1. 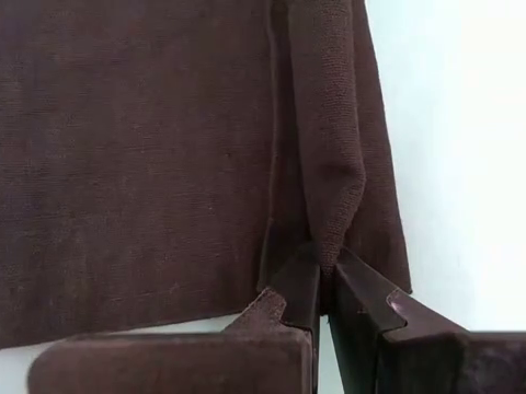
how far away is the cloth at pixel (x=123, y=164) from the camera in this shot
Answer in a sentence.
It's 124mm away.
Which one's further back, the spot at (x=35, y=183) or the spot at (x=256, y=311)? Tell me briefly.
The spot at (x=35, y=183).
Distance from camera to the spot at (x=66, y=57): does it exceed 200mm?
No.
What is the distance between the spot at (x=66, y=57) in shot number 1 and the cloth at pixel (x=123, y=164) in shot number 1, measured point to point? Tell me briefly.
Close to 43mm.
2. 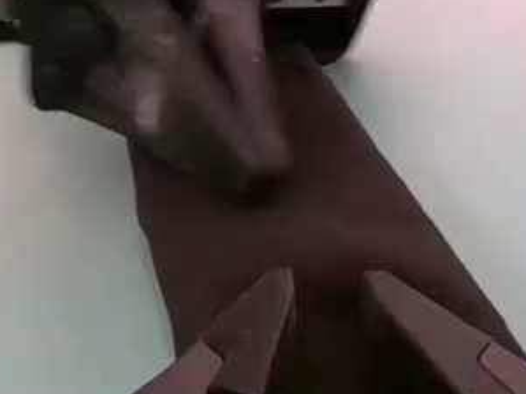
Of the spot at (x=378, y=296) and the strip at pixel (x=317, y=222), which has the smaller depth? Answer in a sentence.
The closer one is the spot at (x=378, y=296).
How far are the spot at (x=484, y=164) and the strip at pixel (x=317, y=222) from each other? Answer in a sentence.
I'd say 47mm.
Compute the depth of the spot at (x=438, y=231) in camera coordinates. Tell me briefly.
Approximately 133mm.
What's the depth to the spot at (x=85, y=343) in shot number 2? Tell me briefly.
Maybe 123mm.
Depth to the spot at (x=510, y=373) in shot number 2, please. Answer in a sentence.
The camera is 66mm from the spot at (x=510, y=373) in shot number 2.
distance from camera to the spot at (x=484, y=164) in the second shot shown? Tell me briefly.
149mm, roughly.
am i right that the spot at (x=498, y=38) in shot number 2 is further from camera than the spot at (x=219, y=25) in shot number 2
Yes.
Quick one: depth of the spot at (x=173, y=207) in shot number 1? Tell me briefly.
Roughly 123mm from the viewpoint.
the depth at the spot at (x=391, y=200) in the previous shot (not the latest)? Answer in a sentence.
It's about 115mm away.
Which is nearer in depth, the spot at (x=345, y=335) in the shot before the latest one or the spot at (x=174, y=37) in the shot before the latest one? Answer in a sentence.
It looks like the spot at (x=345, y=335) in the shot before the latest one is nearer.
